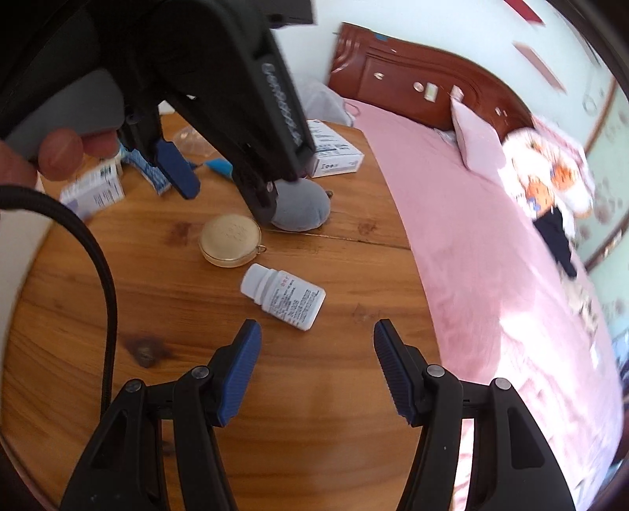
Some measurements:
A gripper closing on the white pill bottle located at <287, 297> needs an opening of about 3.0 cm.
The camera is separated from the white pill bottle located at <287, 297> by 15.5 cm.
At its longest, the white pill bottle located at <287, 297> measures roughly 5.6 cm.
